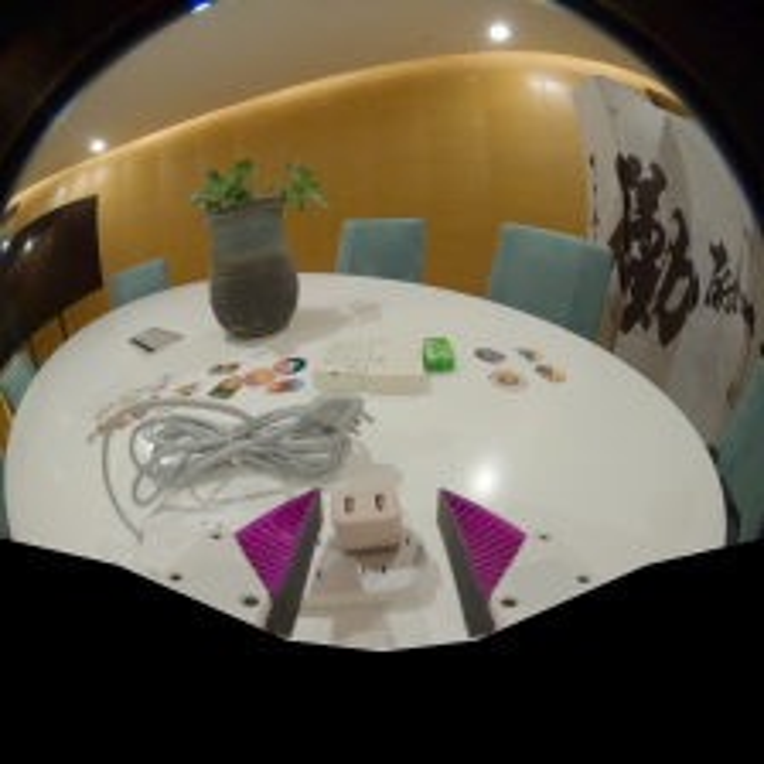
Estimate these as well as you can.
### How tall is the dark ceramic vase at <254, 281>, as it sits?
0.266 m

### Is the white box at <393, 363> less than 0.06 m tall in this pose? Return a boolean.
True

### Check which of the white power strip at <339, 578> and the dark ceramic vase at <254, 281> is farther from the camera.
The dark ceramic vase

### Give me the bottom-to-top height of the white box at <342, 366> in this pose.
0.030 m

